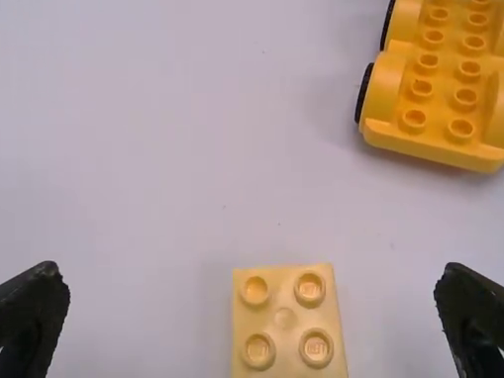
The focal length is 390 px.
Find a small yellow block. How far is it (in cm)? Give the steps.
Location: (285, 314)
Opposite edges: (233, 321), (340, 321)
Apparent size = 340 − 233 = 107 px
Physical size ≈ 2.8 cm
Depth = focal length × physical size ÷ apparent size = 390 × 2.8 ÷ 107 = 10.2 cm
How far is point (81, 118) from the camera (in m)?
0.20
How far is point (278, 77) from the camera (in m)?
0.20
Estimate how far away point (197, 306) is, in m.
0.14
